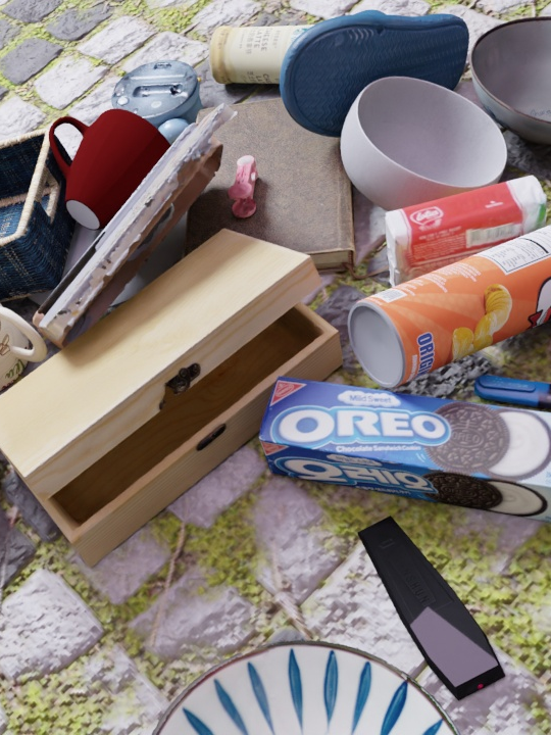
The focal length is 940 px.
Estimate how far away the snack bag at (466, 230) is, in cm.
71.1
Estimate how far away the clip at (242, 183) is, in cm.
80.3
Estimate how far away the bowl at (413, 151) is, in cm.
77.1
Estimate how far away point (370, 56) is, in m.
0.790
